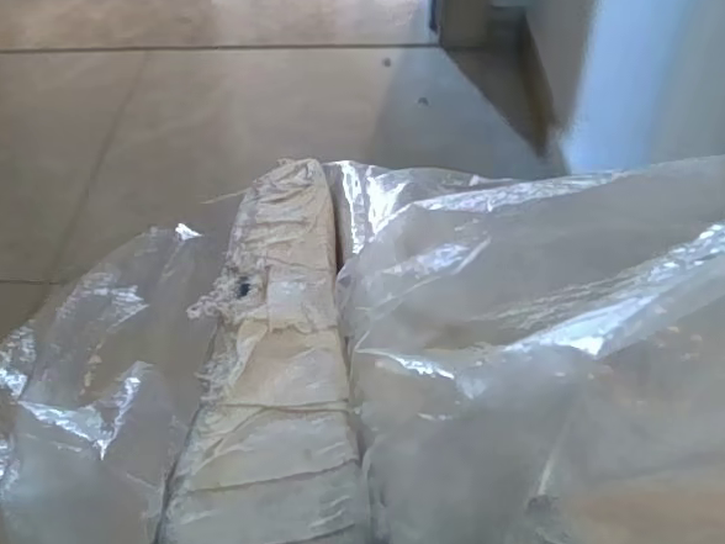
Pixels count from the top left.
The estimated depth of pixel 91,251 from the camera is 107.8 cm.
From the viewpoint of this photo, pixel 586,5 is 103.0 cm away.
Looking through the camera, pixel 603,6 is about 95.7 cm away.
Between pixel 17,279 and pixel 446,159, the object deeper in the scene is pixel 446,159.
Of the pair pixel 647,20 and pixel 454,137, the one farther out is pixel 454,137.
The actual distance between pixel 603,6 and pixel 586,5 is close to 7.7 cm.
